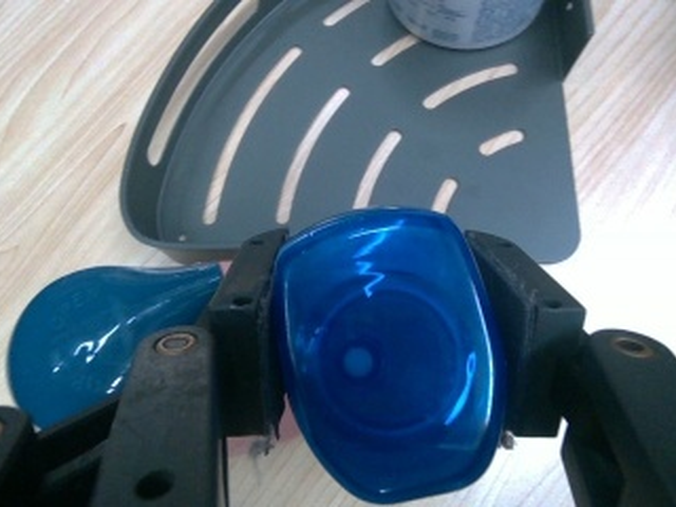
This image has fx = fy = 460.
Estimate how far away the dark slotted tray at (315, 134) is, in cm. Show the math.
Real span: about 22.2 cm
Edges: (141, 126), (567, 131)
Apparent span = sqrt((567 - 141)^2 + (131 - 126)^2) = 426 px
Distance = focal length * real span / apparent span = 460 * 22.2 / 426 = 24.0 cm
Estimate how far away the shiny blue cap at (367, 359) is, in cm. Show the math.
Real span: about 3.7 cm
Edges: (287, 380), (494, 328)
Apparent span = sqrt((494 - 287)^2 + (380 - 328)^2) = 213 px
Distance = focal length * real span / apparent span = 460 * 3.7 / 213 = 8.0 cm
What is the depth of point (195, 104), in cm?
26.3
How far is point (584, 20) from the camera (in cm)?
22.0
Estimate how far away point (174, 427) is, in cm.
5.5
